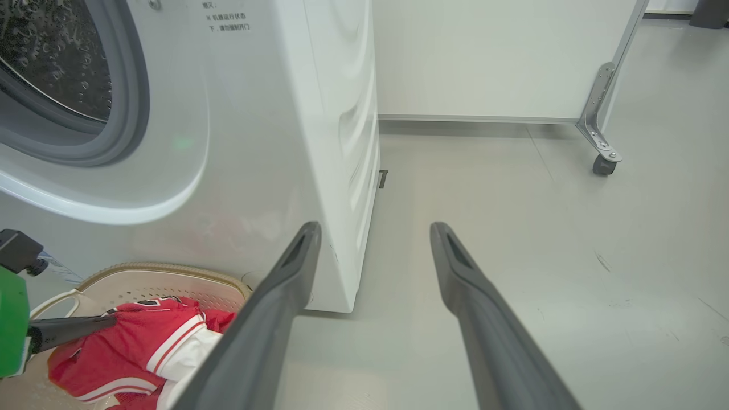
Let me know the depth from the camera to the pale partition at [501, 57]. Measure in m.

~0.695 m

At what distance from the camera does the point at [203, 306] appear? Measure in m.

~0.427 m

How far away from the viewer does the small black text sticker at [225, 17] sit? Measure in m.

~0.179 m

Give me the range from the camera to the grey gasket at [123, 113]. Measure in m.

~0.258 m

